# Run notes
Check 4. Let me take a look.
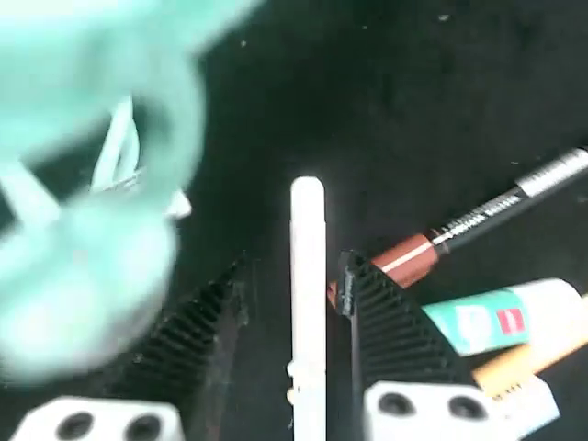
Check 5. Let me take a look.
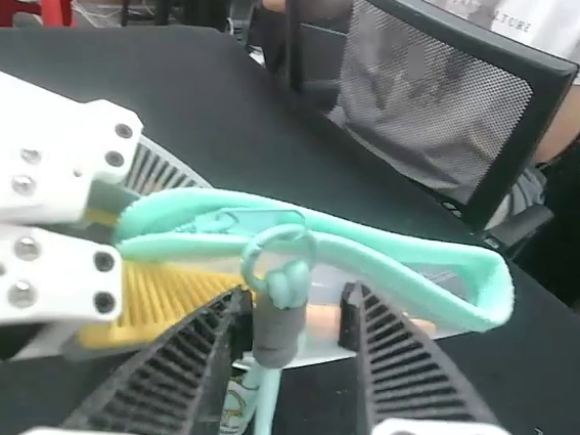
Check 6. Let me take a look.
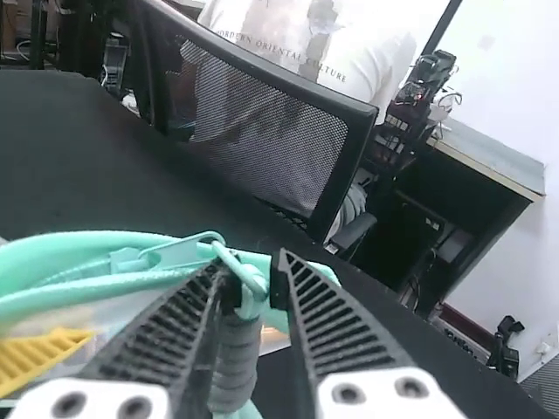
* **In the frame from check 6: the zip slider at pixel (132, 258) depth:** 5 inches
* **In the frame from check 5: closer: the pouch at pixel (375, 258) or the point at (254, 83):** The pouch at pixel (375, 258)
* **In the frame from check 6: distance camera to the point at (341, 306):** 4 inches
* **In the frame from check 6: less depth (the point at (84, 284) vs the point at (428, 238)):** The point at (84, 284)
